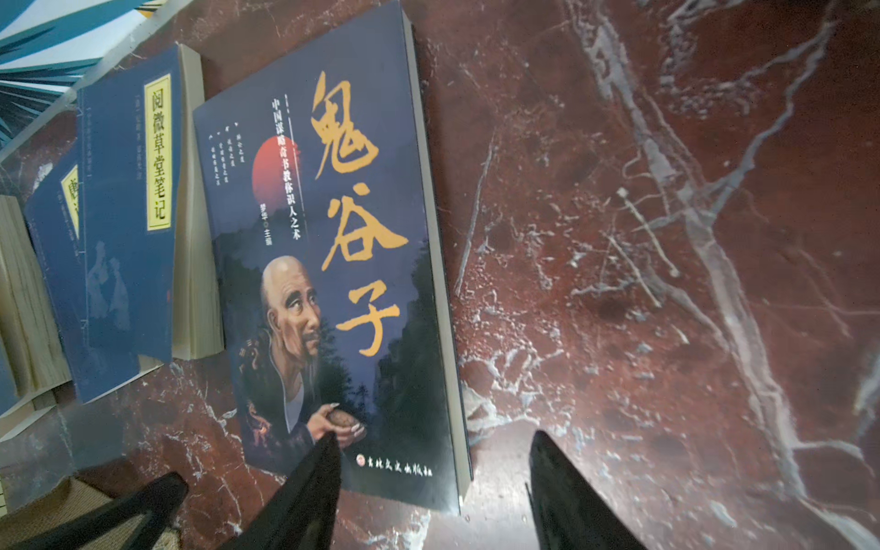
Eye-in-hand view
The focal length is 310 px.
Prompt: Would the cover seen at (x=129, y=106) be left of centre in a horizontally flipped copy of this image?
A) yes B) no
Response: B

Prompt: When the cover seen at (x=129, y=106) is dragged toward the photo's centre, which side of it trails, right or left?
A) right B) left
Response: B

